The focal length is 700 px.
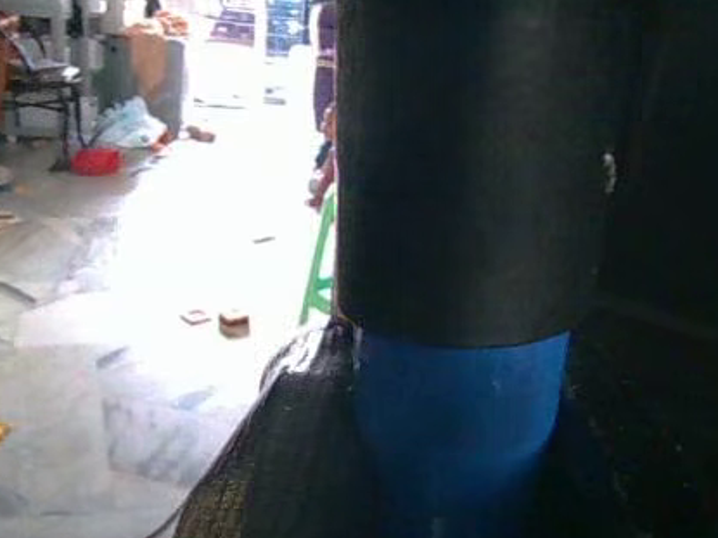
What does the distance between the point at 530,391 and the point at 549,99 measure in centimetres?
2.6

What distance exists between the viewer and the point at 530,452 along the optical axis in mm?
67

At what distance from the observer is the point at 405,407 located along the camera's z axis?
0.063 metres

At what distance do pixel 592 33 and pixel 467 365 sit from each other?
1.15 inches

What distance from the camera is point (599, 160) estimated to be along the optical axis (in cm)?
6.2

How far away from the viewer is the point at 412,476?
0.216 ft

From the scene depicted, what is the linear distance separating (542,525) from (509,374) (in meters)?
0.020

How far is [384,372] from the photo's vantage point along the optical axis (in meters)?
0.064

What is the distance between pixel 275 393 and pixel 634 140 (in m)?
0.721

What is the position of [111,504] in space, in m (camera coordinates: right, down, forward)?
(-0.442, 0.421, 1.234)

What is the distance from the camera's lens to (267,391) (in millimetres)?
71

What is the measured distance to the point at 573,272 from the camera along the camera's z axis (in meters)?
0.062

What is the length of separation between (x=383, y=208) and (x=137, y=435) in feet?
4.820

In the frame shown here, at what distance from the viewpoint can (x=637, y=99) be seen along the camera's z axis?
0.706m

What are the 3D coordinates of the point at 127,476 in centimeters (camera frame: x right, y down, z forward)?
(-43.6, 39.1, 130.2)

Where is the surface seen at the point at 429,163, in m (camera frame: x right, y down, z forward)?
(0.006, -0.009, 0.058)

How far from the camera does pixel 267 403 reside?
68 millimetres
